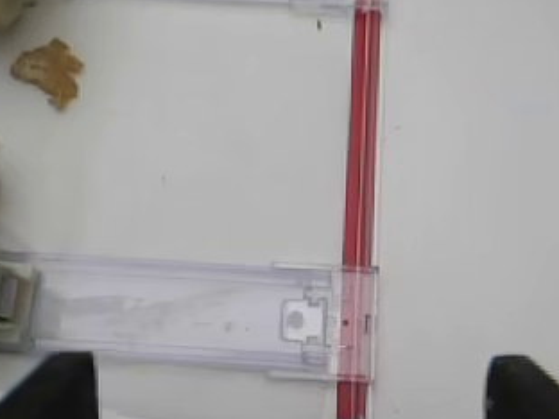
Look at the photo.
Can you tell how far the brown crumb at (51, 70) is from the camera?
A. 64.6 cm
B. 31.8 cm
B. 31.8 cm
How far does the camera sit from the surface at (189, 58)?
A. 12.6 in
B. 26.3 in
A. 12.6 in
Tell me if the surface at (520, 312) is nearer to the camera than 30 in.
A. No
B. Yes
B. Yes
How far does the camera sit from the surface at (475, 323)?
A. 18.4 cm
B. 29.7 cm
B. 29.7 cm
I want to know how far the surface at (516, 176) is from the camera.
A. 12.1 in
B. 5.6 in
A. 12.1 in
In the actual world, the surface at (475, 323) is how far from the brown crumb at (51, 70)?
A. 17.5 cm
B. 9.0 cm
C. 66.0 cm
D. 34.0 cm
A. 17.5 cm
